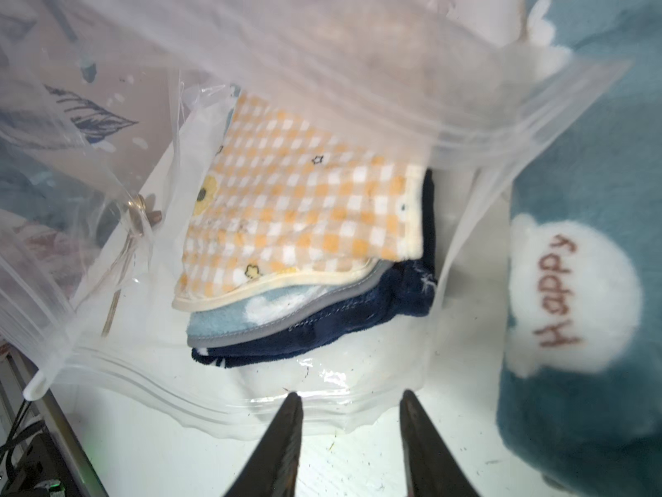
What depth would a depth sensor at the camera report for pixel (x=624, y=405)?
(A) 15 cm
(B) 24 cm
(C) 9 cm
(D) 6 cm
C
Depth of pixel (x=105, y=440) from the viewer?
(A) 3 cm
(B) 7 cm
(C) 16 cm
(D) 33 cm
D
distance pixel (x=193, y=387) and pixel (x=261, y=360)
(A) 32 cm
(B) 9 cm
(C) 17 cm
B
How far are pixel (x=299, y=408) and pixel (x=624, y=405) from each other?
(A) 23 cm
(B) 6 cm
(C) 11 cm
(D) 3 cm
C
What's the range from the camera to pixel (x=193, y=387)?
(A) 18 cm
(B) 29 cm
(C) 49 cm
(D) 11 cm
B
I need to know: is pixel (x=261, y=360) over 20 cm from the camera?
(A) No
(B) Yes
B
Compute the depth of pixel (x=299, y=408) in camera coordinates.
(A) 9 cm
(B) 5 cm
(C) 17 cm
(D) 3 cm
A
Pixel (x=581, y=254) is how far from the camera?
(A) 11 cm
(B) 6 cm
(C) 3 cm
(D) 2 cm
A
